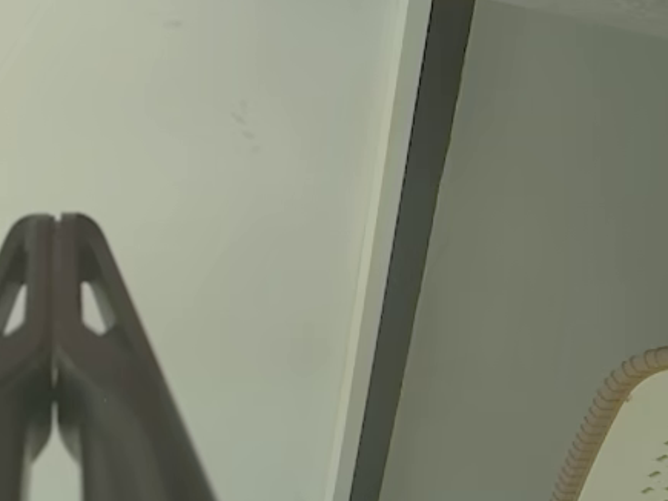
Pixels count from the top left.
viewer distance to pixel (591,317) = 672 mm
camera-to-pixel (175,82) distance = 636 mm
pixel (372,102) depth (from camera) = 727 mm
